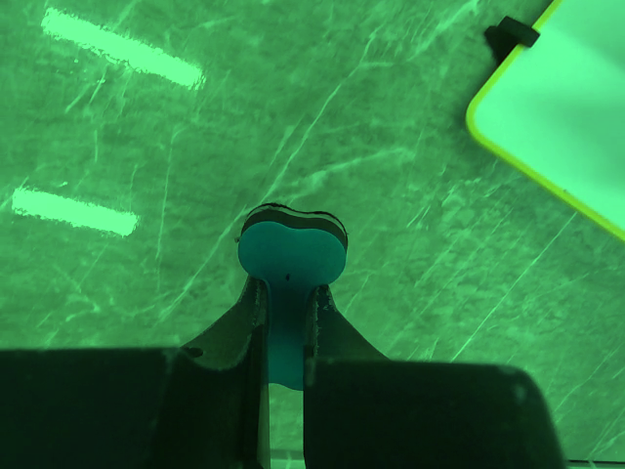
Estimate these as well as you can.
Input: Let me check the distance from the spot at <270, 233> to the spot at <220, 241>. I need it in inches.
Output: approx. 7.3 inches
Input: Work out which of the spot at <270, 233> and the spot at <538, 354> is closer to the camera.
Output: the spot at <270, 233>
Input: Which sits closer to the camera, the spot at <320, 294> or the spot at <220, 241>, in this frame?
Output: the spot at <320, 294>
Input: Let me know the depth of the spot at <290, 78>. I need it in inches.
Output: approx. 11.1 inches
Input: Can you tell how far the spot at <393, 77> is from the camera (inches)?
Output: approx. 12.0 inches
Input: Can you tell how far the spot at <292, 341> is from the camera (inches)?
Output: approx. 5.5 inches
